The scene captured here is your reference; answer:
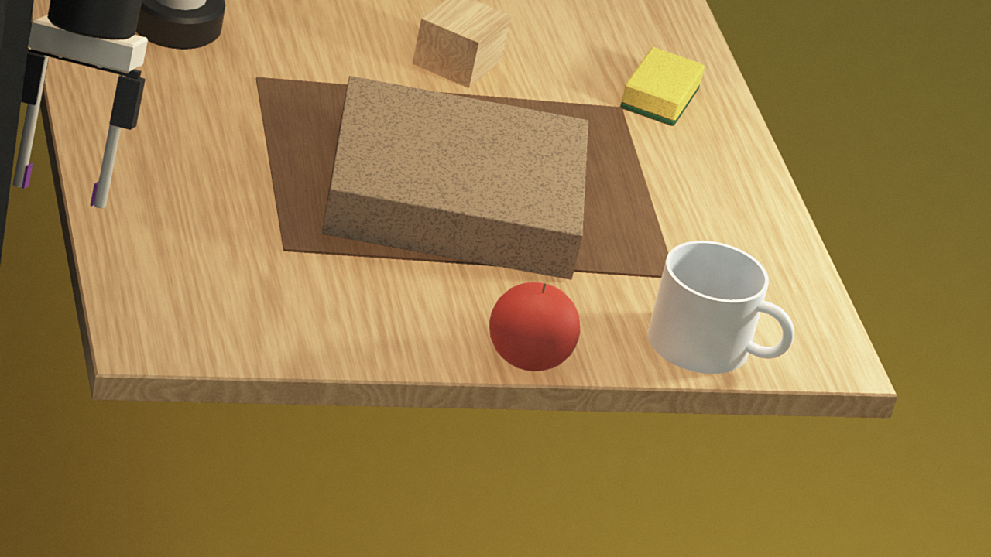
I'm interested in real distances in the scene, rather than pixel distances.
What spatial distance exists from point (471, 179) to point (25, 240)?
1093 millimetres

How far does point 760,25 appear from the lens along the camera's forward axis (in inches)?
186.81

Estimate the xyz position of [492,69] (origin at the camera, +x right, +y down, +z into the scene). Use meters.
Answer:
(-0.003, -0.204, 3.301)

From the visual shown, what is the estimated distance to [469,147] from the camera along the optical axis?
307.7 centimetres

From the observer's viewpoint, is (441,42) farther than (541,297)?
Yes

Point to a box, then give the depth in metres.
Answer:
(458,178), 3.031 metres

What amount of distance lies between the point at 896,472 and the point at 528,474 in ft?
1.48

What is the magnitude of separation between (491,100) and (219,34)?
269 mm

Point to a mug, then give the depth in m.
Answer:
(712, 309), 2.905 m

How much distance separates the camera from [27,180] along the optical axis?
2770 mm

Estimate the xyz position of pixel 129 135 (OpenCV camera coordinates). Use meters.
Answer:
(-0.334, -0.130, 3.083)

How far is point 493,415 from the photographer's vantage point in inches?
152.53

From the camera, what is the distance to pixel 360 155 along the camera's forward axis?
3.03 metres

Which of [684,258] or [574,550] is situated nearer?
[684,258]

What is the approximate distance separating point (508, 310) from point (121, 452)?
37.16 inches

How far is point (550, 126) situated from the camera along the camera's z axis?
10.280 feet

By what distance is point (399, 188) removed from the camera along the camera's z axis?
2999 mm

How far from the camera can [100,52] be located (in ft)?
8.90

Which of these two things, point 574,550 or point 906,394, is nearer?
point 574,550
